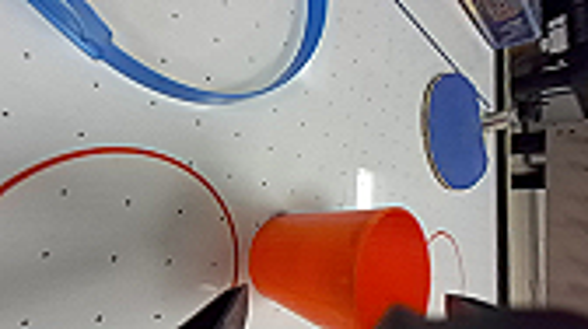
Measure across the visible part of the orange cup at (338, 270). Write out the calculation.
Physical size ≈ 9.5 cm
Edges: (254, 276), (428, 264)
Apparent size = √((428 − 254)² + (276 − 264)²) = 174 px
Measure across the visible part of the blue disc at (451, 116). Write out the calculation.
Physical size ≈ 13.6 cm
Edges: (445, 74), (461, 185)
Apparent size = √((461 − 445)² + (185 − 74)²) = 112 px
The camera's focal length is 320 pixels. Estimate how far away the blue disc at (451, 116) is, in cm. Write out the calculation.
Depth = focal length × physical size / apparent size = 320 × 13.6 / 112 = 38.9 cm
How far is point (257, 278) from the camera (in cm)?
18.1
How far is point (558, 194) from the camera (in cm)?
158.4
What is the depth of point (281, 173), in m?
0.212
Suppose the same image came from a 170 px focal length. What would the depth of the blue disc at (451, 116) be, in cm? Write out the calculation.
Depth = focal length × physical size / apparent size = 170 × 13.6 / 112 = 20.6 cm
